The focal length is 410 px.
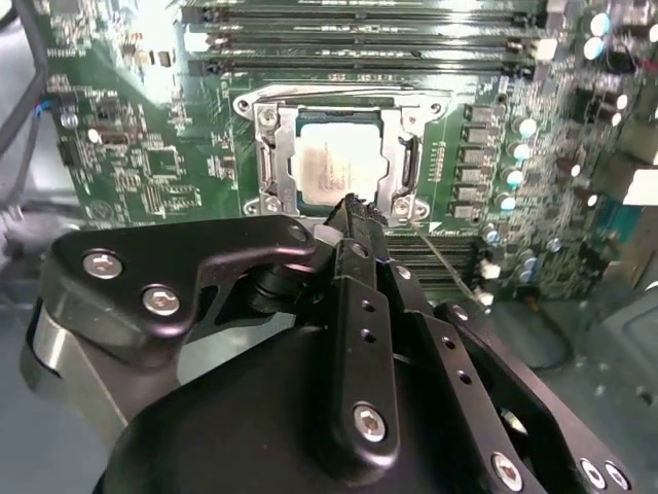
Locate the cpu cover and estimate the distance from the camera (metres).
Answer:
(269, 154), 0.205 metres

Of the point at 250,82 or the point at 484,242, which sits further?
the point at 484,242

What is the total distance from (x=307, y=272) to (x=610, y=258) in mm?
193

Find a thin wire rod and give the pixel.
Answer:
[441,258]

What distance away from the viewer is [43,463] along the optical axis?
16.8cm

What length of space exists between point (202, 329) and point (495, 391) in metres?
0.07

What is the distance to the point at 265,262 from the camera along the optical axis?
0.330 ft

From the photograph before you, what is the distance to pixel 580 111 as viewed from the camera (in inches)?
7.70

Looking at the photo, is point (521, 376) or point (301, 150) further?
point (301, 150)

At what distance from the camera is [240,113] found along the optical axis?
199 millimetres

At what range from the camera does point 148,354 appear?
66mm

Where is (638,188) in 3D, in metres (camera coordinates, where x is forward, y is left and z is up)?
(0.190, -0.147, 0.027)

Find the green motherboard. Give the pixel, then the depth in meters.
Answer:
(143, 154), 0.211 meters

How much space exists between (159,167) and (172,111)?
1.22 inches

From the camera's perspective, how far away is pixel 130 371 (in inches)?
2.61

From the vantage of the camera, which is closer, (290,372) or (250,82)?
(290,372)

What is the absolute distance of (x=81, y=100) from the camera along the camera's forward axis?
0.646 feet

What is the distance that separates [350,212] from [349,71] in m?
0.08

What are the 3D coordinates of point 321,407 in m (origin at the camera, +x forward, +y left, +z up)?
(0.066, 0.001, -0.026)

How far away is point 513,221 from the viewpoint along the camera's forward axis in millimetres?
232
